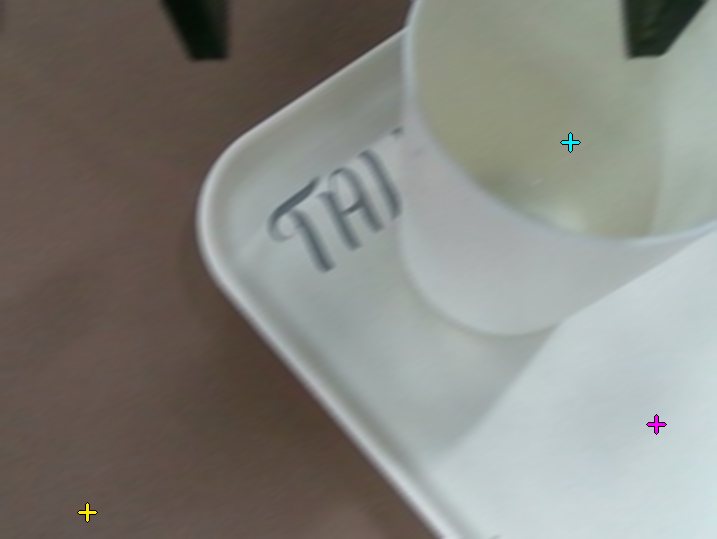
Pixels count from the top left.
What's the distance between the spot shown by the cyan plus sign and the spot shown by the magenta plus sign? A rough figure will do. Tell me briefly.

Roughly 3 in in a straight line.

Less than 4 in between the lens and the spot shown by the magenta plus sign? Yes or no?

no

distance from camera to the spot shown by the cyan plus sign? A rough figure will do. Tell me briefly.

Depth: 8 in.

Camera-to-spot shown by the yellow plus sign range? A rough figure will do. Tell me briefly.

Depth: 8 in.

